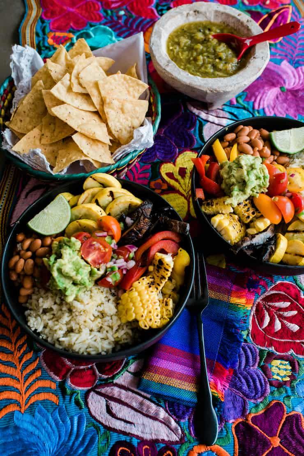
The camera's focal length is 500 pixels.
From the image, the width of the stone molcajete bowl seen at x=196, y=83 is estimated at 147 millimetres.
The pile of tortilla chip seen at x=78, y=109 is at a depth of 589 millimetres.
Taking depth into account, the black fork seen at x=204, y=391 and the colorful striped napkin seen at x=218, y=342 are 54 millimetres apart.
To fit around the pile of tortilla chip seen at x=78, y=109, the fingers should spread 171 millimetres.
